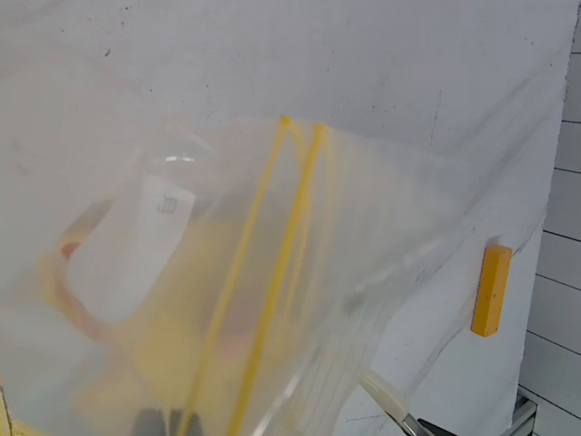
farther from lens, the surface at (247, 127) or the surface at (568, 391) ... the surface at (568, 391)
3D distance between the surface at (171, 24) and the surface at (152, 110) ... 1.8 in
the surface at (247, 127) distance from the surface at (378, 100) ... 5.3 in
